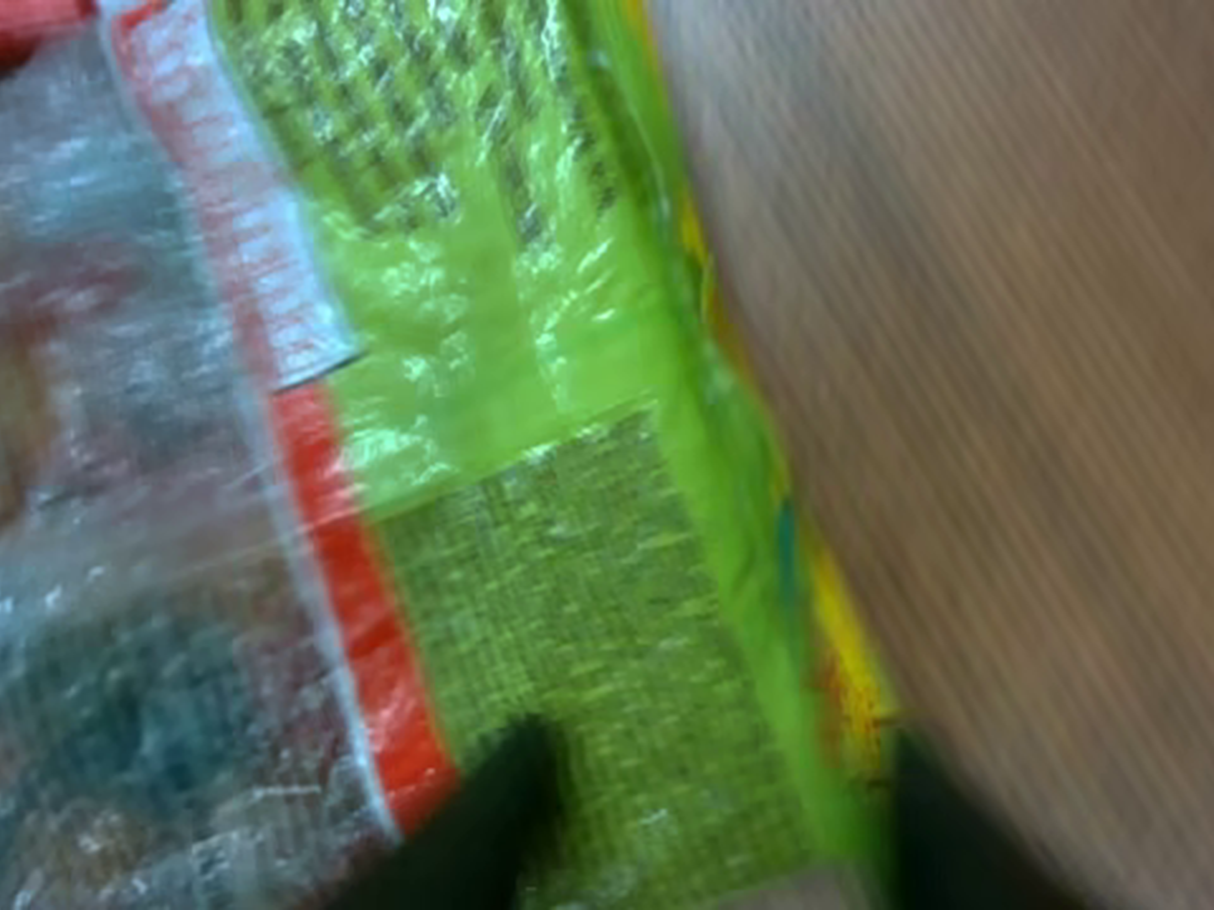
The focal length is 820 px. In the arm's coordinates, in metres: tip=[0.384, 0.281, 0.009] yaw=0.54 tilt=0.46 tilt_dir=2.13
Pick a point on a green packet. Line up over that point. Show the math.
Green packet: pixel (423, 147)
Going straight down, the gripper lands at: (709, 753)
Error right in the picture: about -0.033 m
Error up in the picture: about 0.071 m
Picture right, in the arm's axes = (cos(yaw), sin(yaw)) = (cos(0.54), sin(0.54)) = (0.858, 0.514)
Picture up, in the arm's axes = (-sin(yaw), cos(yaw)) = (-0.514, 0.858)
Move = error right * picture right + error up * picture up = -0.033 * (0.858, 0.514) + 0.071 * (-0.514, 0.858) = (-0.065, 0.044) m
Target = tip + move = (0.384, 0.281) + (-0.065, 0.044) = (0.319, 0.325) m
Distance to move = sqrt((-0.065)^2 + 0.044^2) = 0.078 m
Already lined up (within 0.02 m)? 0.078 >= 0.02, so no
